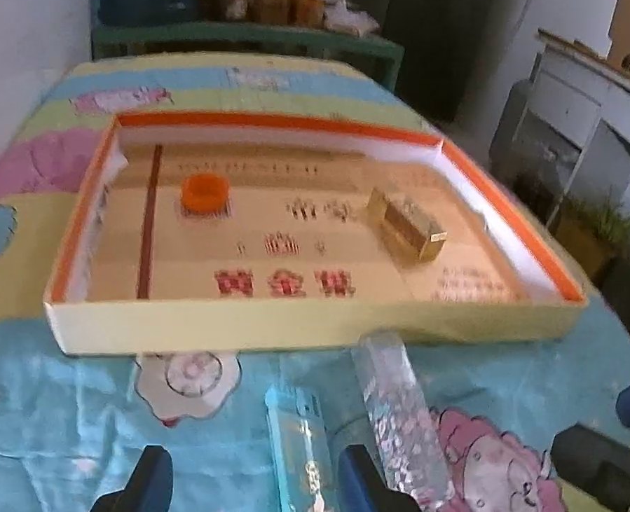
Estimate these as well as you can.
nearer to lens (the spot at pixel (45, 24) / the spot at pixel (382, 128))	the spot at pixel (382, 128)
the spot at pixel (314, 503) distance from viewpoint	133 mm
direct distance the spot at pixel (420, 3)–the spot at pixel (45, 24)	1907 mm
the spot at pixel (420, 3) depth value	1856 mm
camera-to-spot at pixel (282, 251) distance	251 mm
